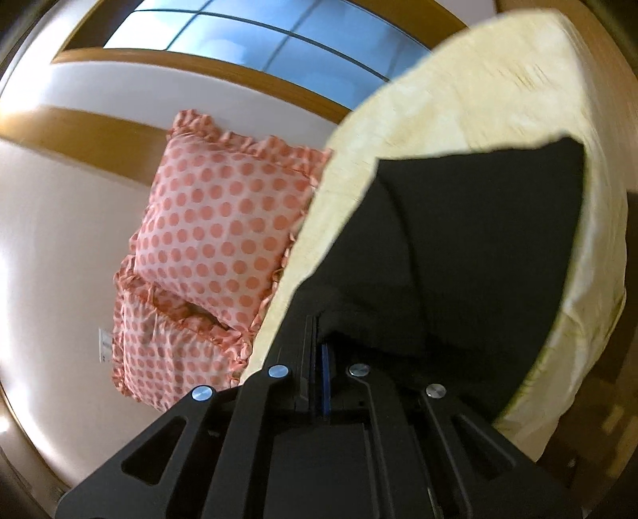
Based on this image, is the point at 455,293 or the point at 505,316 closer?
the point at 505,316

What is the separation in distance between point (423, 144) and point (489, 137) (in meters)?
0.065

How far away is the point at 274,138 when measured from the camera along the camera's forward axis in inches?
19.04

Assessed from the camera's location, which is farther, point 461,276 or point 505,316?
point 461,276

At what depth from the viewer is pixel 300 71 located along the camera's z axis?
32.94 inches

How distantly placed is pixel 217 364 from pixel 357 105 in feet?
3.698

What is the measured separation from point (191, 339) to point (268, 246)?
334mm

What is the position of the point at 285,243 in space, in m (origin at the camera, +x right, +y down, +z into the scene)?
(-0.059, -0.031, 0.460)

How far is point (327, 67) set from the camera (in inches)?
33.82

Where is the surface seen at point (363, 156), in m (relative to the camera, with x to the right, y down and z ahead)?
(0.054, -0.121, 0.266)

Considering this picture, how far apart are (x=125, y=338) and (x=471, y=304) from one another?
81.8cm

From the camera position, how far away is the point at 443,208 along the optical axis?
12.1 centimetres

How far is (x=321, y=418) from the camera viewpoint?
6.7 cm

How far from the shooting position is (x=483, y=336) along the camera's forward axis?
82 millimetres

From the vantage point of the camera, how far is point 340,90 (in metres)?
0.904

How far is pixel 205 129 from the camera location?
495mm

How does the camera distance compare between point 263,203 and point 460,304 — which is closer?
point 460,304
